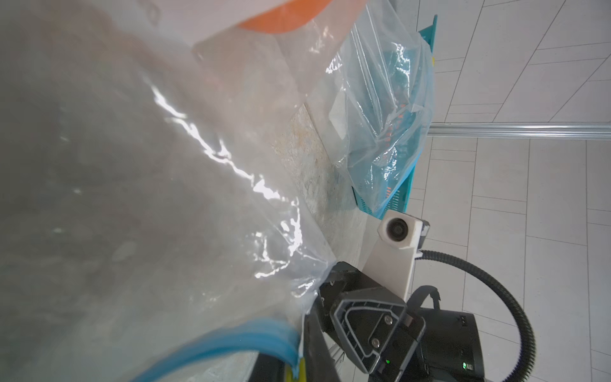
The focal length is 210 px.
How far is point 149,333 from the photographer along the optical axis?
101mm

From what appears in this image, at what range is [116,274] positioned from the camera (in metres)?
0.088

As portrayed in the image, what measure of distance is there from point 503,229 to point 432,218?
17.6 centimetres

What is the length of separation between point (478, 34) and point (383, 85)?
0.462m

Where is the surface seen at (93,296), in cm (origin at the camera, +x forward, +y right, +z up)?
(8.1, -7.9, -3.6)

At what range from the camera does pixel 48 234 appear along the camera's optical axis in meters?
0.068

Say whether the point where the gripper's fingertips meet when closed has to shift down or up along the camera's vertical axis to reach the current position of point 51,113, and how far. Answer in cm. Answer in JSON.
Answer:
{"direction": "up", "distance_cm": 7.4}

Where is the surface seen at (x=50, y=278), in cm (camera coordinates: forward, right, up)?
(7.0, -8.2, -2.5)

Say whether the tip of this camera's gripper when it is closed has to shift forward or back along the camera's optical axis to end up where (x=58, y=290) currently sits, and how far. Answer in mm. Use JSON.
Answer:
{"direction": "back", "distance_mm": 23}

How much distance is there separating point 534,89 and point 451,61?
220 millimetres

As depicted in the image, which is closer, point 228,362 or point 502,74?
point 228,362

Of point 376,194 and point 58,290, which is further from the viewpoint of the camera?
point 376,194

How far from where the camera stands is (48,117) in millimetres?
64

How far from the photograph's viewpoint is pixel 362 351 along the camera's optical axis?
0.177m

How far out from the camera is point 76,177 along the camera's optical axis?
7.2 centimetres

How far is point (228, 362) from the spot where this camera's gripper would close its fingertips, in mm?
98

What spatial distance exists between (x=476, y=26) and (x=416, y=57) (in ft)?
1.399

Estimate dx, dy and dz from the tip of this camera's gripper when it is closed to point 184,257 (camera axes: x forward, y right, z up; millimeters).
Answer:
(21, -63, 19)

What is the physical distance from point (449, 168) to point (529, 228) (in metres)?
0.254

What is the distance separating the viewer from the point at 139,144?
8.7 centimetres

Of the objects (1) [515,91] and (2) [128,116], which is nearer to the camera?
(2) [128,116]

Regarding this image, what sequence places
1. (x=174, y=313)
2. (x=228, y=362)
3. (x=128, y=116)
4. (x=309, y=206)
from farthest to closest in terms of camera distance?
(x=309, y=206) > (x=228, y=362) > (x=174, y=313) > (x=128, y=116)

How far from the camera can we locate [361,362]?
175 millimetres

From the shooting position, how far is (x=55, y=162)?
66 millimetres

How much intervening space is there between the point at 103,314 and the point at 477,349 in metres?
0.312

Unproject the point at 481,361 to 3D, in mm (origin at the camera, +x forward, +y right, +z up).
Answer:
(216, 185, -157)

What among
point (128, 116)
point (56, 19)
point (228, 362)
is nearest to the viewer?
point (56, 19)
